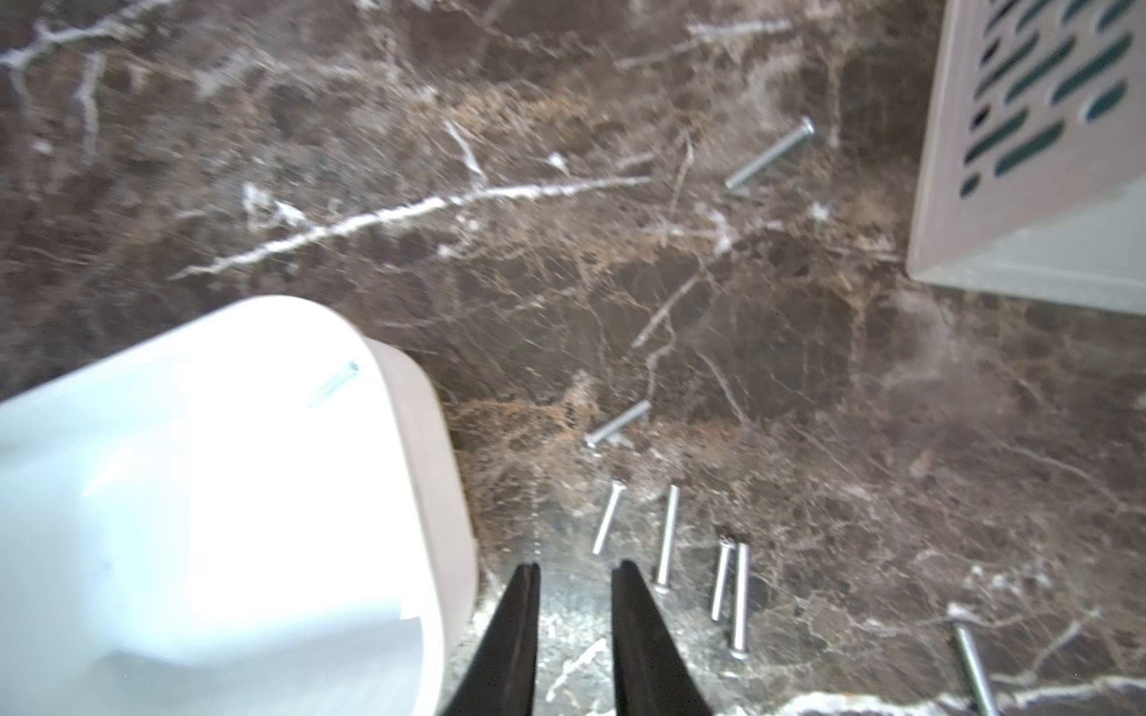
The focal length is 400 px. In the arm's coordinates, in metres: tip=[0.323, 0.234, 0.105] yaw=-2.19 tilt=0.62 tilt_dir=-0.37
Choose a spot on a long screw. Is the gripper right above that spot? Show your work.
Long screw: pixel (726, 540)
Spot straight below the gripper: (604, 509)
Error right in the picture ≈ 0.053 m
Error up in the picture ≈ -0.011 m
Picture right, in the arm's axes = (cos(yaw), sin(yaw)) = (cos(-2.19), sin(-2.19)) = (-0.580, -0.814)
Picture up, in the arm's axes = (-sin(yaw), cos(yaw)) = (0.814, -0.580)
Move = error right · picture right + error up · picture up = 0.053 · (-0.580, -0.814) + (-0.011) · (0.814, -0.580) = (-0.040, -0.037) m
New position = tip + move = (0.323, 0.234) + (-0.040, -0.037) = (0.283, 0.197) m
Length of the move = √((-0.040)² + (-0.037)²) = 0.054 m
Lined up (within 0.02 m)? 0.054 ≥ 0.02, so no
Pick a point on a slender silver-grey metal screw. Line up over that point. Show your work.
Slender silver-grey metal screw: pixel (806, 130)
Spot straight below the gripper: (604, 509)
Error right in the picture ≈ 0.090 m
Error up in the picture ≈ 0.158 m
Picture right, in the arm's axes = (cos(yaw), sin(yaw)) = (cos(-2.19), sin(-2.19)) = (-0.580, -0.814)
Picture up, in the arm's axes = (-sin(yaw), cos(yaw)) = (0.814, -0.580)
Move = error right · picture right + error up · picture up = 0.090 · (-0.580, -0.814) + 0.158 · (0.814, -0.580) = (0.076, -0.165) m
New position = tip + move = (0.323, 0.234) + (0.076, -0.165) = (0.399, 0.069) m
Length of the move = √(0.076² + (-0.165)²) = 0.182 m
Lined up before moving (within 0.02 m)? 0.182 ≥ 0.02, so no
